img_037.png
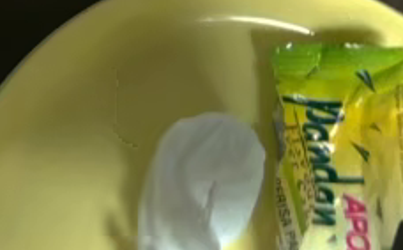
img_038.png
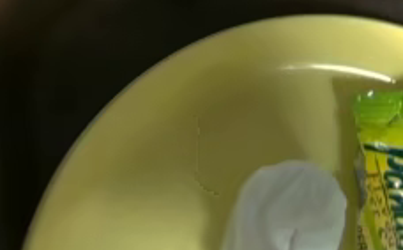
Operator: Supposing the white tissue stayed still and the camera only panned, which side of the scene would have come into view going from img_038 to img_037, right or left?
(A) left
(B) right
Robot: B
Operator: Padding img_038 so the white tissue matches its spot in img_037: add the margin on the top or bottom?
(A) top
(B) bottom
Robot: B
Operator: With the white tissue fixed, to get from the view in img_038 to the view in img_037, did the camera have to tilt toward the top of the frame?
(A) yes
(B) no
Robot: B
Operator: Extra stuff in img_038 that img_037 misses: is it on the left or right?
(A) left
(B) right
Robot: A
